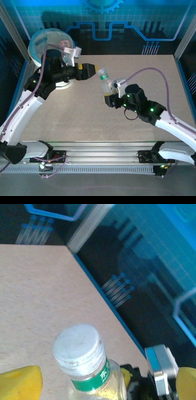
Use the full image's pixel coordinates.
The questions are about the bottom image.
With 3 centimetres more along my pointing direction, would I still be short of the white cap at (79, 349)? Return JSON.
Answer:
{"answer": true}
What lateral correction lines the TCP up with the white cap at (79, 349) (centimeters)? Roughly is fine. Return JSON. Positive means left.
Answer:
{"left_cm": 2}
